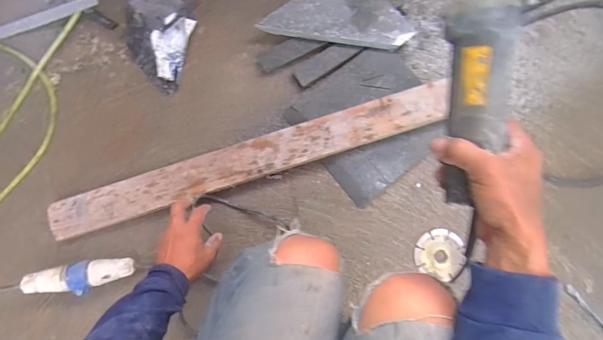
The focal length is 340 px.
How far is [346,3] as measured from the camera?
29.96 inches

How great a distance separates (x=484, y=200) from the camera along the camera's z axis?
1.085ft

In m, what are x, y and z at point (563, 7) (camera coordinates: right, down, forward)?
(0.618, -0.383, 0.795)

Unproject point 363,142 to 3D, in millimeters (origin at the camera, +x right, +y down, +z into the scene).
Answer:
(127, -56, 687)

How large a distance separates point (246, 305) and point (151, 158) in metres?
0.458

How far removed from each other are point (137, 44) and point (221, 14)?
8.04 inches

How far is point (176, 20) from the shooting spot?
77.9 cm

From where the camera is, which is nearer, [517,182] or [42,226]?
[517,182]

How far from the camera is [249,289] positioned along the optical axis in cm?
41.4

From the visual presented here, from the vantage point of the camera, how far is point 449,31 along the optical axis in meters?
0.341

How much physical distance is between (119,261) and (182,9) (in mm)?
575

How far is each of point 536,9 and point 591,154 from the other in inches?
14.34

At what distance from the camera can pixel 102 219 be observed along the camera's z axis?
2.244 ft

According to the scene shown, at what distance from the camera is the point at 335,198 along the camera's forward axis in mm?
706

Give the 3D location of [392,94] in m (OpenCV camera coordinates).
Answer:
(0.195, -0.162, 0.722)

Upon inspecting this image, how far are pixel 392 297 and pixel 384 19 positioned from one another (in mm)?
618

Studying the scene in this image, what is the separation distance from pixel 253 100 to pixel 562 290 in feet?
2.457

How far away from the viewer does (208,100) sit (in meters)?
0.758

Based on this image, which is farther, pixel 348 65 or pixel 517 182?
pixel 348 65

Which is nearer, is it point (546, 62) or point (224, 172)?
point (224, 172)

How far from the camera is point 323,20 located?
749 millimetres

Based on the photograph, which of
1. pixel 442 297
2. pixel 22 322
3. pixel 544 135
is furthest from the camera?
pixel 544 135

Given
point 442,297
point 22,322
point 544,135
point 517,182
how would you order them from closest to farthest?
point 517,182, point 442,297, point 22,322, point 544,135
